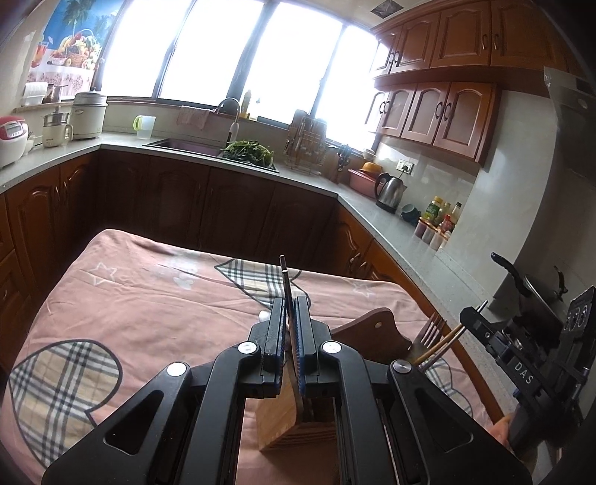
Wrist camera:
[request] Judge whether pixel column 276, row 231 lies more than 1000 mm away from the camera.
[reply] Yes.
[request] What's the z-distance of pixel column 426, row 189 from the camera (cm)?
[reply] 125.3 cm.
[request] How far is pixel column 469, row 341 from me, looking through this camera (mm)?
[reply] 387 mm.
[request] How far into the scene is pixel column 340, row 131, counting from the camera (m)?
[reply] 1.791 m.
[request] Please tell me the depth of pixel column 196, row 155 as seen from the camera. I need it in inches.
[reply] 41.7 in.
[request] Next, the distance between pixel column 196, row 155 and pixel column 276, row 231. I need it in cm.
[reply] 62.1 cm.
